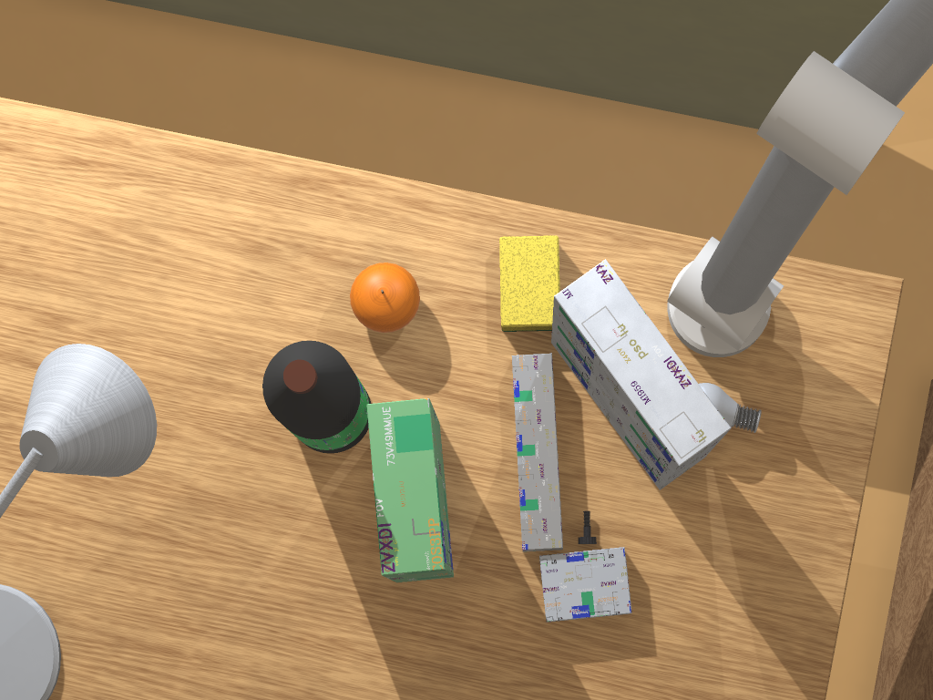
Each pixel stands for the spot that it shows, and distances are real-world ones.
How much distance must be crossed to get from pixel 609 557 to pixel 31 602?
0.61 meters

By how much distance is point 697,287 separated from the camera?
216.5cm

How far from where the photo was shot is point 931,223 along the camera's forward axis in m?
3.01

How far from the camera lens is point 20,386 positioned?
2306mm

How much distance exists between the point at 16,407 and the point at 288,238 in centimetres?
34.2

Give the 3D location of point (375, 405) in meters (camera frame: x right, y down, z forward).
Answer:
(-0.087, 0.053, 2.058)

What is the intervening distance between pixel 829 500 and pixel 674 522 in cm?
16.4

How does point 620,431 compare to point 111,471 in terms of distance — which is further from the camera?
point 620,431

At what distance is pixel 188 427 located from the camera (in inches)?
90.31

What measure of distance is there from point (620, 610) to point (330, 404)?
408 mm

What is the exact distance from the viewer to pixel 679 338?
2.28 metres

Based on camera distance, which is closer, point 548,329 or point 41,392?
point 41,392

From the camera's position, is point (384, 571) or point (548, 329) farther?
point (548, 329)

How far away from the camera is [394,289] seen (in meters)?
2.24

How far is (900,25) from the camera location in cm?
178.6

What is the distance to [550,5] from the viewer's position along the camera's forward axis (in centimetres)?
265.8

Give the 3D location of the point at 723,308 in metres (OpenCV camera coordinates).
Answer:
(0.257, -0.041, 2.149)
